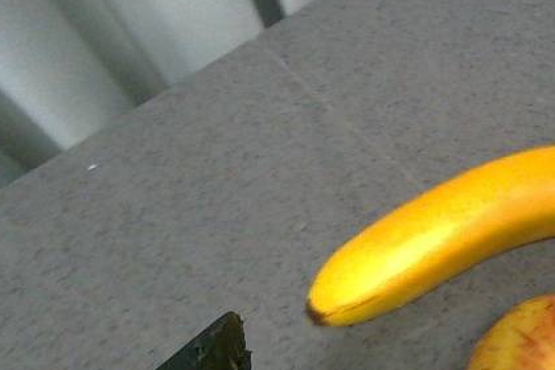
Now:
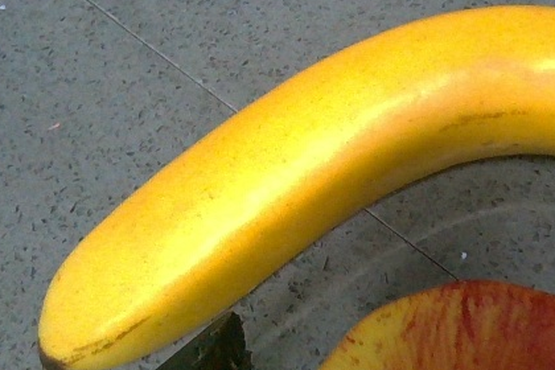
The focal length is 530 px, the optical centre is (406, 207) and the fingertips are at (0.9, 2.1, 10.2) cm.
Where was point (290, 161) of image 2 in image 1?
[469, 218]
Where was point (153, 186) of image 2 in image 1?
[390, 220]
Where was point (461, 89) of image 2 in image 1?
out of view
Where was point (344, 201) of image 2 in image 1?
[493, 246]
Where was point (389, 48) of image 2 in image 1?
[531, 159]
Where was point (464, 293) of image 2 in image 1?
out of view
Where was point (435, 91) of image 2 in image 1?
out of view
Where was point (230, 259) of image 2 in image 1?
[427, 269]
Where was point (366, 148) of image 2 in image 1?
[514, 217]
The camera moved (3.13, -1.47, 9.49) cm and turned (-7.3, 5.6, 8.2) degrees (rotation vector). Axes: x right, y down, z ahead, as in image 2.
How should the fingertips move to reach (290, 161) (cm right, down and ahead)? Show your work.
Same point in image 1: (469, 218)
Lens distortion: small
Corrected for the turn = (469, 218) rotated by (7.3, -5.6, -8.2) degrees = (413, 145)
Shift in x = 413 - 290 = 123 px
Pixels from centre = 413 - 406 = 7 px
Depth = (focal length * move right - pixels from centre * move ahead) / shift = (530 * 3.13 - 7 * 9.49) / 123 = (1658.9 - 66.43) / 123 = 1592.47 / 123 = 12.9 cm
Right of the camera = (x - centre x) * depth / focal length = (290 - 406) * 12.9 / 530 = -2.8 cm
Down from the camera = (y - centre y) * depth / focal length = (161 - 207) * 12.9 / 530 = -1.1 cm
Offset = (right, down, depth) - fingertips = (-2.8, -1.1, 12.9) - (0.9, 2.1, 10.2) = (-3.7, -3.2, 2.7) cm
Is that point where the fingertips would close? no
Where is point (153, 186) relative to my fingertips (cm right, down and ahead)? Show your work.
Same point in image 1: (390, 220)
Lens distortion: small
Corrected for the turn = (390, 220) rotated by (7.3, -5.6, -8.2) degrees = (335, 158)
Shift in x = 335 - 153 = 182 px
Pixels from centre = 335 - 406 = -71 px
Depth = (focal length * move right - pixels from centre * move ahead) / shift = (530 * 3.13 - (-71) * 9.49) / 182 = (1658.9 - (-673.79)) / 182 = 2332.69 / 182 = 12.8 cm
Right of the camera = (x - centre x) * depth / focal length = (153 - 406) * 12.8 / 530 = -6.1 cm
Down from the camera = (y - centre y) * depth / focal length = (186 - 207) * 12.8 / 530 = -0.5 cm
Offset = (right, down, depth) - fingertips = (-6.1, -0.5, 12.8) - (0.9, 2.1, 10.2) = (-7.0, -2.6, 2.6) cm
Is that point where the fingertips would close? no
